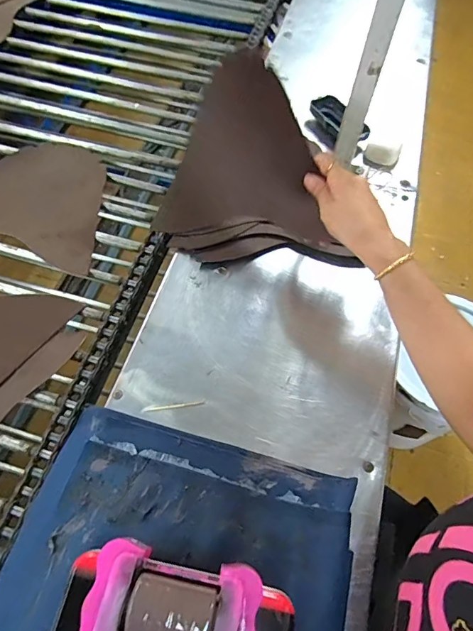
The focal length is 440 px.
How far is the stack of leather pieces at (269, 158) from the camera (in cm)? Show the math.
Edge pixels: (247, 47), (247, 259)
Actual size ~ 24.6 cm
Size in the image = 259 - 47 = 212 px
Distance = focal length * actual size / size in the image = 440 * 24.6 / 212 = 51.1 cm
